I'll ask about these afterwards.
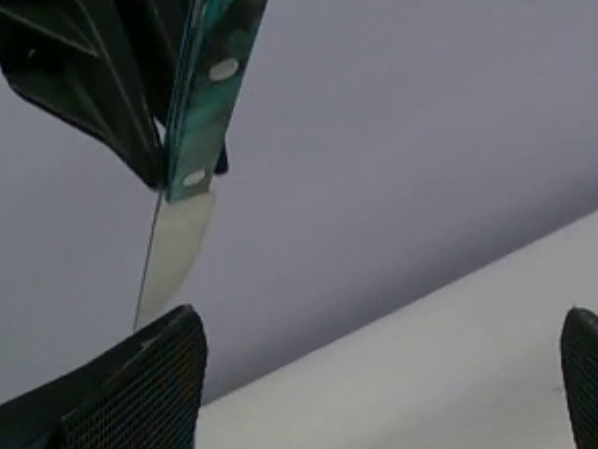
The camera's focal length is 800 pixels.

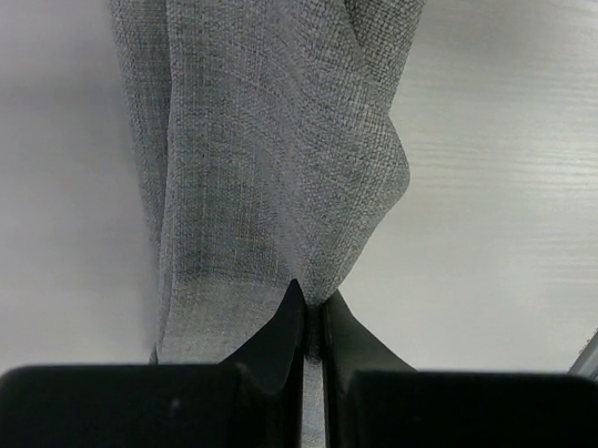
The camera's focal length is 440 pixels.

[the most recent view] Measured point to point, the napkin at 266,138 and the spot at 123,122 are 0.052 meters apart.
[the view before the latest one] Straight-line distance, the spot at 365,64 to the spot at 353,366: 0.273 meters.
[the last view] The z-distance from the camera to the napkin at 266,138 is 0.144 meters.
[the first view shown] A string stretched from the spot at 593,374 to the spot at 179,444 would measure 0.069 meters.
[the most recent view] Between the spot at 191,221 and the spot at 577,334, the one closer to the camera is the spot at 191,221.
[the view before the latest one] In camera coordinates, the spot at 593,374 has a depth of 0.126 meters.
